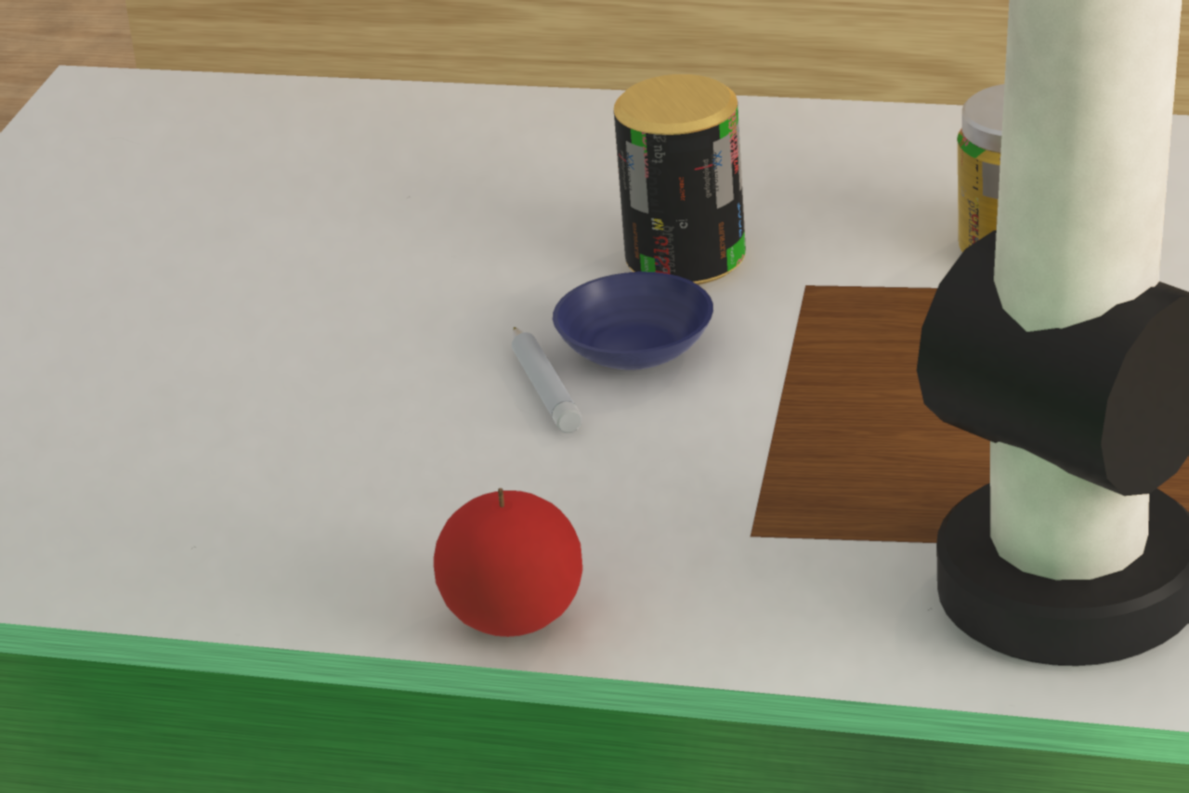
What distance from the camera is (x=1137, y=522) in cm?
153.7

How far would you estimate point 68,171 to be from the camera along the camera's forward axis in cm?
207.5

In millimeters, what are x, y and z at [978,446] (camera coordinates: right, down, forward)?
(211, 27, 1709)

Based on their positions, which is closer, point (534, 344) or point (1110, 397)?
point (1110, 397)

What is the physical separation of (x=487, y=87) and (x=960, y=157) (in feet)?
1.363

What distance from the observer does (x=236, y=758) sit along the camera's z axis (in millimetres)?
1310

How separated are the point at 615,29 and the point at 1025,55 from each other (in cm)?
87.2

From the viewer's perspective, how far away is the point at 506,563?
1.547 m

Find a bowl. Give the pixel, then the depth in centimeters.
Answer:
(633, 318), 184.4 centimeters

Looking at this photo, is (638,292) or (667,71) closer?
(638,292)

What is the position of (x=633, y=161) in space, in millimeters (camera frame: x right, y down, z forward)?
(23, -140, 1847)

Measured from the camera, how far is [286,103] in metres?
2.138

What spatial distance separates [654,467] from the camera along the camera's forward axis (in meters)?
1.715

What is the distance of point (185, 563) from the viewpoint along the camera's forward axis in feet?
5.477

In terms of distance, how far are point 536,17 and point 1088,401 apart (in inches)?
35.94

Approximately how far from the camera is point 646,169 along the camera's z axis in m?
1.843

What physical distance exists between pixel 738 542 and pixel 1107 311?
0.903ft

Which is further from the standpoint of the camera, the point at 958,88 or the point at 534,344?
the point at 958,88
